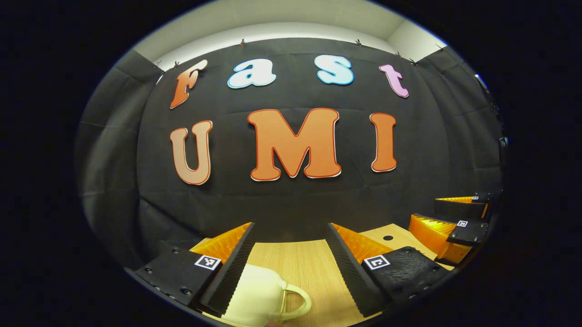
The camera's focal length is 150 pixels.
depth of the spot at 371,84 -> 0.523 m from the camera.
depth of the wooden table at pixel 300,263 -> 0.516 m from the camera.
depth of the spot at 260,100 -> 0.540 m from the camera.
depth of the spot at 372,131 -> 0.555 m from the camera.
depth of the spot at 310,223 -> 0.603 m from the camera.
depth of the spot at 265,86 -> 0.536 m from the camera.
